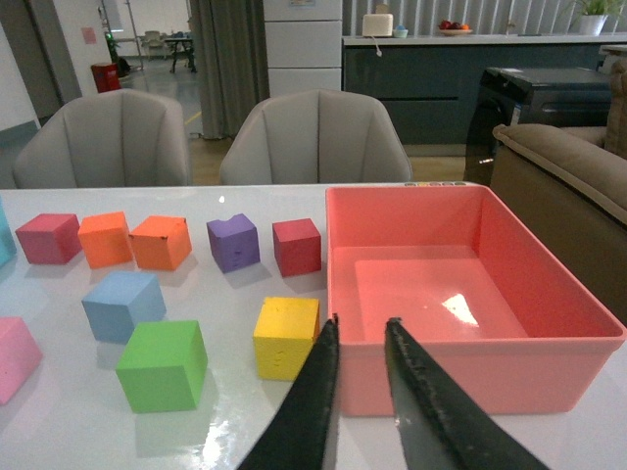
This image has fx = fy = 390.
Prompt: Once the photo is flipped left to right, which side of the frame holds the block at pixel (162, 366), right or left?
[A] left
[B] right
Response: [B]

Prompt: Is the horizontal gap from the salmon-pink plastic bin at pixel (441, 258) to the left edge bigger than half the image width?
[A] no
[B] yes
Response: [B]

